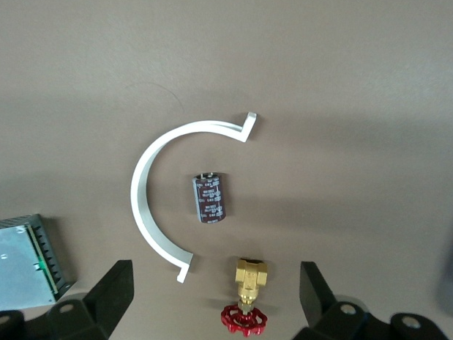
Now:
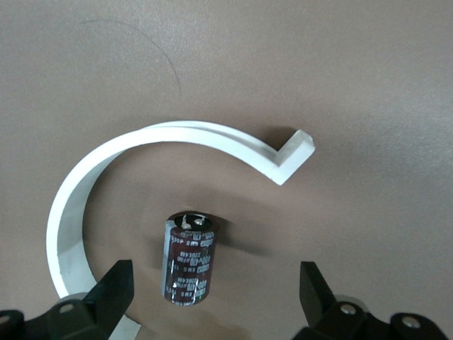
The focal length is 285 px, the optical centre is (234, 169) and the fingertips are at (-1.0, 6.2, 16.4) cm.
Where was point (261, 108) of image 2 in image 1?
[228, 106]
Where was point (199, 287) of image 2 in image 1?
[218, 210]
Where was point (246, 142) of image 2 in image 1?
[223, 125]
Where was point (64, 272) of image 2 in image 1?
[144, 222]
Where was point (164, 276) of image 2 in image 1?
[198, 208]
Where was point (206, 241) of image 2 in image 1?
[215, 182]
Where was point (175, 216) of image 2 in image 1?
[196, 175]
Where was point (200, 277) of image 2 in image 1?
[217, 204]
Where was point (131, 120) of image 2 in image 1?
[161, 131]
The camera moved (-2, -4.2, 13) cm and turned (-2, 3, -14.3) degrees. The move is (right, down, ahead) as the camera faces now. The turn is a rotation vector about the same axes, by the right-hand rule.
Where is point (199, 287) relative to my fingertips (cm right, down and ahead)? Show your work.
Match in image 1: (218, 210)
Lens distortion: small
With the camera's turn undone = (218, 210) rotated by (2, -3, 14.3) degrees = (195, 193)
Disparity in y = 193 - 287 = -94 px
Pixels from centre = 193 - 169 = 24 px
Depth = (focal length * move down - pixels from centre * move ahead) / disparity = (285 * (-4.2) - 24 * 13) / (-94) = (-1197 - 312) / (-94) = -1509 / (-94) = 16.1 cm
Right of the camera = (x - centre x) * depth / focal length = (199 - 234) * 16.1 / 285 = -2.0 cm
Down from the camera = (y - centre y) * depth / focal length = (287 - 169) * 16.1 / 285 = 6.7 cm
Offset = (right, down, depth) - fingertips = (-2.0, 6.7, 16.1) - (-1.0, 6.2, 16.4) = (-1.0, 0.5, -0.3) cm
Between the fingers? yes
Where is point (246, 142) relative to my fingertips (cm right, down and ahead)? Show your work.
Match in image 1: (223, 125)
Lens distortion: small
With the camera's turn undone = (223, 125) rotated by (2, -3, 14.3) degrees = (221, 112)
Disparity in y = 112 - 142 = -30 px
Pixels from centre = 112 - 169 = -57 px
Depth = (focal length * move down - pixels from centre * move ahead) / disparity = (285 * (-4.2) - (-57) * 13) / (-30) = (-1197 - (-741)) / (-30) = -456 / (-30) = 15.2 cm
Right of the camera = (x - centre x) * depth / focal length = (246 - 234) * 15.2 / 285 = 0.6 cm
Down from the camera = (y - centre y) * depth / focal length = (142 - 169) * 15.2 / 285 = -1.4 cm
Offset = (right, down, depth) - fingertips = (0.6, -1.4, 15.2) - (-1.0, 6.2, 16.4) = (1.6, -7.6, -1.2) cm
Between the fingers? no
